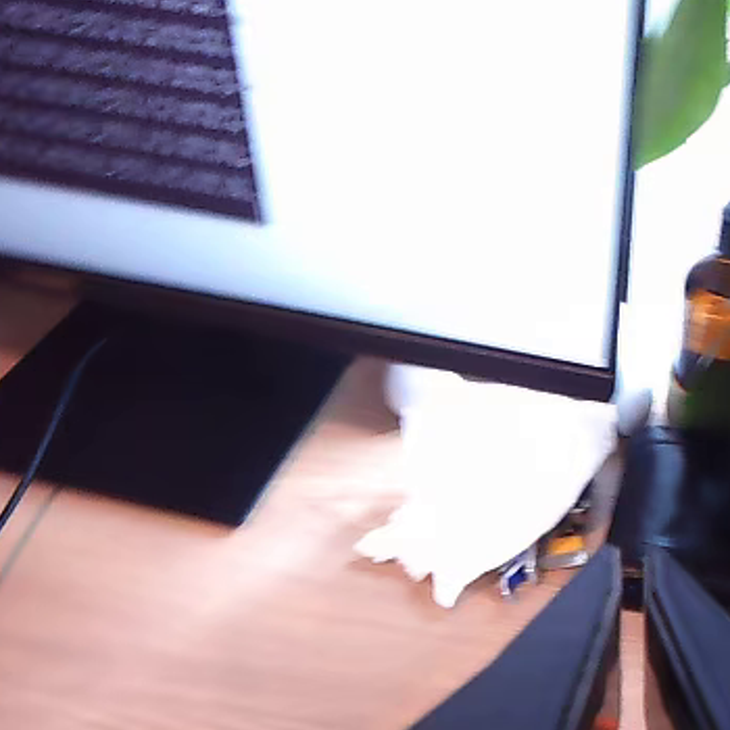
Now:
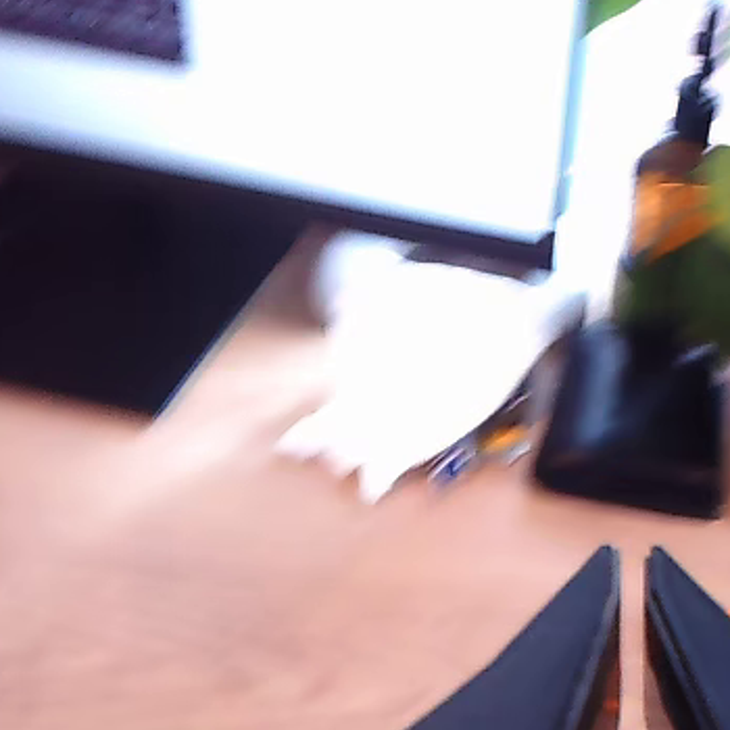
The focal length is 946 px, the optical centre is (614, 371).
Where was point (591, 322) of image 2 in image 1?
[651, 425]
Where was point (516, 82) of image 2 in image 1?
[564, 233]
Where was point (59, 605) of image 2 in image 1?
[149, 724]
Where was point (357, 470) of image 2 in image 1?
[430, 575]
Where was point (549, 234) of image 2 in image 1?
[607, 364]
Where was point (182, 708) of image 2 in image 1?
out of view
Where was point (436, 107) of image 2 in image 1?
[490, 256]
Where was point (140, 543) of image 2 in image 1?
[223, 659]
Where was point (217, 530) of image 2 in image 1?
[294, 646]
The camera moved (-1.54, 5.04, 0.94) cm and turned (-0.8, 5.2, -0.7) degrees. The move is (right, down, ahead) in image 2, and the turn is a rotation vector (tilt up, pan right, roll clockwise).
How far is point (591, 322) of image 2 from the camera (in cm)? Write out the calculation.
Match in image 1: (651, 425)
Lens distortion: small
With the camera's turn undone = (651, 425) rotated by (0.8, -5.2, 0.7) degrees = (565, 412)
Shift in y = 412 - 322 = 90 px
Pixels from centre = 412 - 371 = 41 px
Depth = (focal length · move down - pixels from centre · move ahead) / shift = (946 · 5.04 - 41 · 0.94) / 90 = (4767.84 - 38.54) / 90 = 4729.3 / 90 = 52.5 cm
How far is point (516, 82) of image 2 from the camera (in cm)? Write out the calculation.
Match in image 1: (564, 233)
Lens distortion: small
With the camera's turn undone = (564, 233) rotated by (0.8, -5.2, 0.7) degrees = (479, 217)
Shift in y = 217 - 82 = 135 px
Pixels from centre = 217 - 371 = -154 px
Depth = (focal length · move down - pixels from centre · move ahead) / shift = (946 · 5.04 - (-154) · 0.94) / 135 = (4767.84 - (-144.76)) / 135 = 4912.6 / 135 = 36.4 cm
